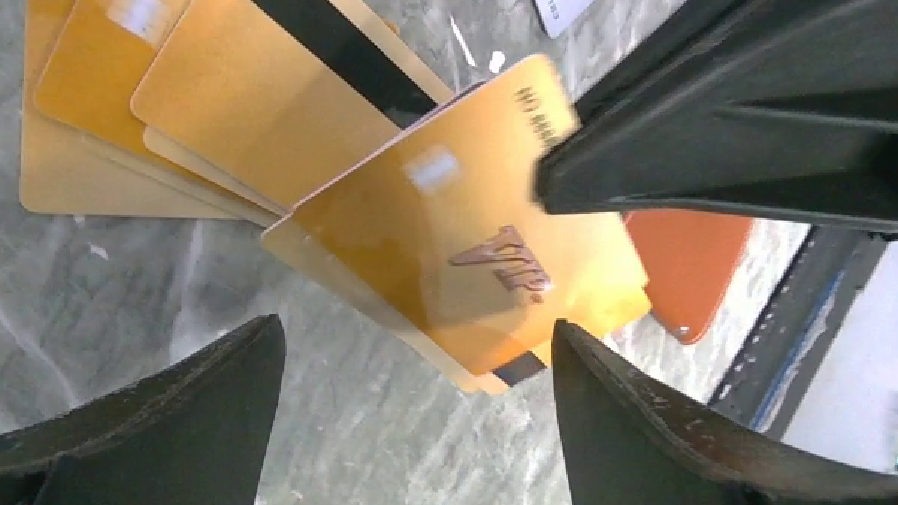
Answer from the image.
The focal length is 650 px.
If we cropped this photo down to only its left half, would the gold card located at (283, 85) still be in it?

yes

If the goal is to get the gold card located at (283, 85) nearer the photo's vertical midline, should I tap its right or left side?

left

